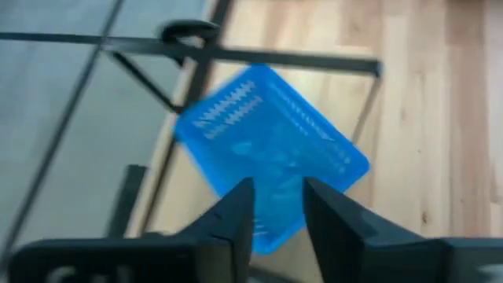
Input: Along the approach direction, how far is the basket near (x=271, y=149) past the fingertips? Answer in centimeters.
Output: 16.8 cm.
